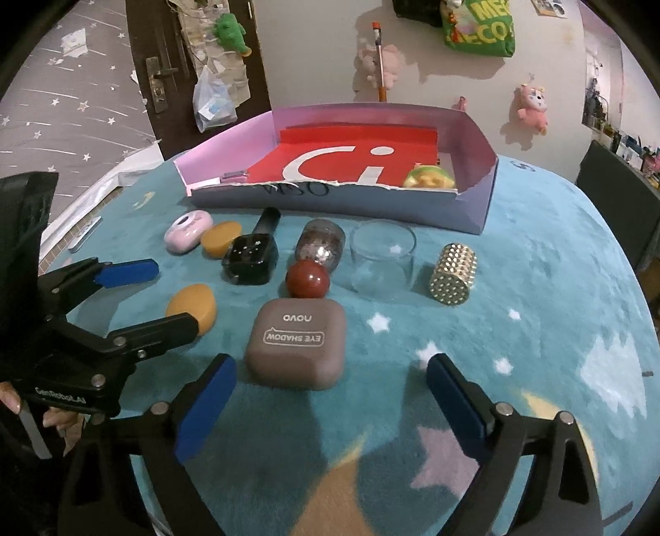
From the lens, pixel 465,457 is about 83 millimeters away.
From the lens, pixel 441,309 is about 139 millimeters away.
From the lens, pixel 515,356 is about 110 millimeters away.
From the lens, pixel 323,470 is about 90 millimeters away.
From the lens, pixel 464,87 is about 784 millimeters away.
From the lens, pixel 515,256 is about 158 millimeters away.
